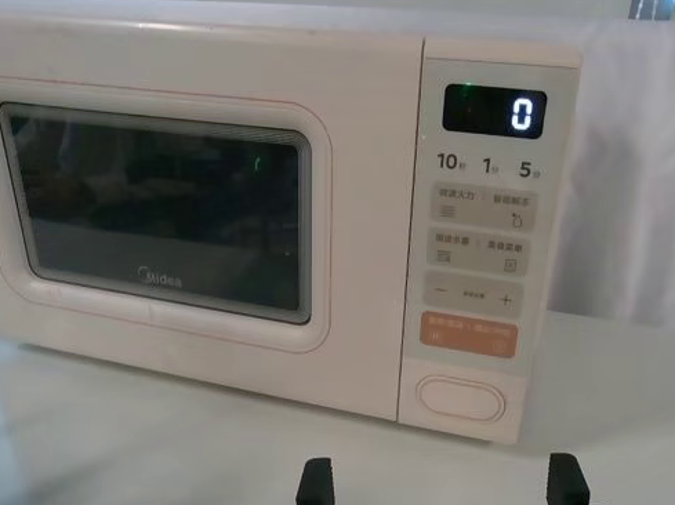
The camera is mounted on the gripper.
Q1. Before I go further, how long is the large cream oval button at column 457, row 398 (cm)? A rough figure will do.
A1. Approximately 6 centimetres.

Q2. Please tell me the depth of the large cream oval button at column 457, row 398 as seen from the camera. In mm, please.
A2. Depth: 348 millimetres.

